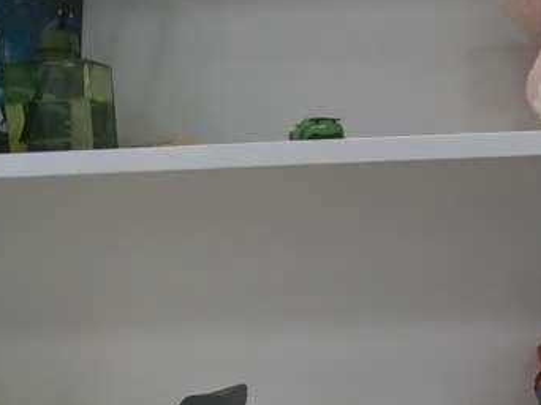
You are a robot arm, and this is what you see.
the point at [421, 103] camera distance: 69.2 centimeters
the point at [245, 48] camera distance: 72.5 centimeters
the point at [437, 383] camera distance: 70.8 centimeters
the point at [141, 293] camera distance: 76.8 centimeters
the point at [296, 200] camera distance: 72.6 centimeters
the point at [342, 309] camera distance: 72.3 centimeters
the point at [65, 320] depth value: 78.9 centimeters
